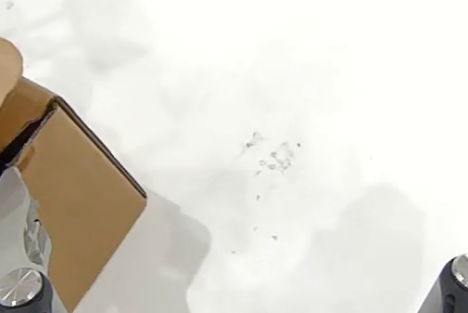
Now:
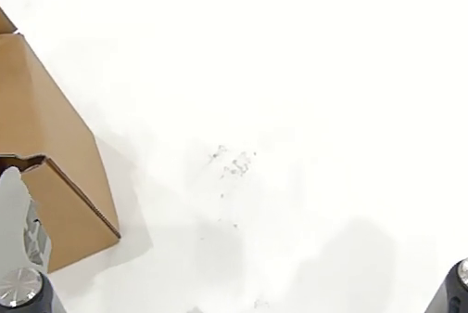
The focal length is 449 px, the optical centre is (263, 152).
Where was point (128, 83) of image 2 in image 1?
[145, 36]
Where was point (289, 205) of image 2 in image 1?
[341, 194]
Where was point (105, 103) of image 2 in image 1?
[118, 60]
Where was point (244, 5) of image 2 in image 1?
out of view
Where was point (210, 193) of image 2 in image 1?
[246, 175]
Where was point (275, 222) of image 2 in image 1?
[324, 214]
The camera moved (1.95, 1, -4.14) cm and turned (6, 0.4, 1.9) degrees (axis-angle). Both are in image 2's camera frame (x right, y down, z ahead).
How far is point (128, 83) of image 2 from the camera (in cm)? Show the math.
Match in image 1: (145, 36)
Lens distortion: small
Without the rotation = (145, 36) rotated by (-6, -0.4, -1.9) degrees = (141, 89)
Disparity in x = 141 - 128 = 13 px
Pixels from centre = 141 - 263 = -122 px
Depth = (focal length · move right - pixels from centre · move ahead) / disparity = (449 · 1.95 - (-122) · (-4.14)) / 13 = (875.55 - 505.08) / 13 = 370.47 / 13 = 28.5 cm
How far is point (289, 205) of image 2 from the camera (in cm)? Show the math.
Match in image 1: (341, 194)
Lens distortion: small
Without the rotation = (341, 194) rotated by (-6, -0.4, -1.9) degrees = (341, 239)
Disparity in x = 341 - 289 = 52 px
Pixels from centre = 341 - 263 = 78 px
Depth = (focal length · move right - pixels from centre · move ahead) / disparity = (449 · 1.95 - 78 · (-4.14)) / 52 = (875.55 - (-322.92)) / 52 = 1198.47 / 52 = 23.0 cm
